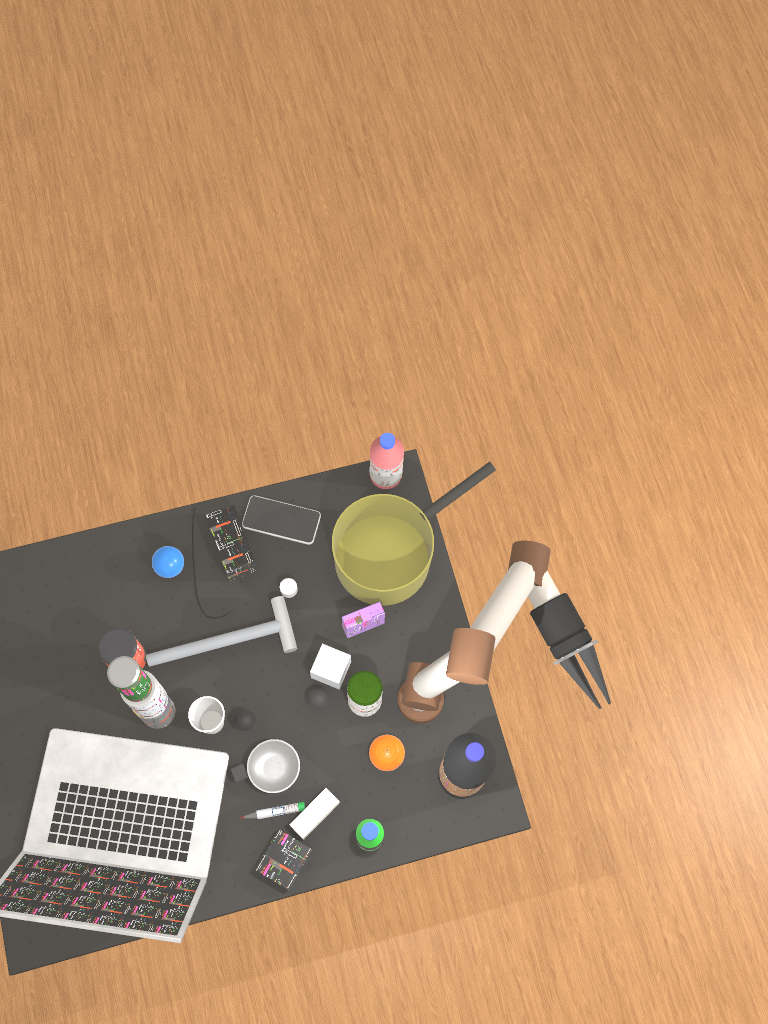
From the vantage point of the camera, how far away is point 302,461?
133.43 inches

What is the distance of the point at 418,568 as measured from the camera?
2422 millimetres

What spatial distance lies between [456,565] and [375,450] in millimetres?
997

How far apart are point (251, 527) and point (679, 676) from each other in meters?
1.37

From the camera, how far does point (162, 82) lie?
382.3 centimetres

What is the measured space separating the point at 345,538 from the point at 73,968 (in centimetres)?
135.7

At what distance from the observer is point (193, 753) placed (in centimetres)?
228.2

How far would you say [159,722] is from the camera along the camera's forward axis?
225.4cm

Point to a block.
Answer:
[314,813]

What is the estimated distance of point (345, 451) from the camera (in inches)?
133.92

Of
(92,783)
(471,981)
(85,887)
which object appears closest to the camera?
(85,887)

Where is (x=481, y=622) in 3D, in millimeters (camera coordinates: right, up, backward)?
(159, -180, -1939)

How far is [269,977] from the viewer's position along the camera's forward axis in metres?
2.93

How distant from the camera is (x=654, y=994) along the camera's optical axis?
9.607ft

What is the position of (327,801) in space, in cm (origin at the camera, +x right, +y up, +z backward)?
(-10.6, -54.2, -223.4)

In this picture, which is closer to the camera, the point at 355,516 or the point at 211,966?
the point at 355,516

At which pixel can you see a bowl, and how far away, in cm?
[273,766], 228.3 cm

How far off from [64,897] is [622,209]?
2.62 m

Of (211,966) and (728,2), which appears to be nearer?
(211,966)
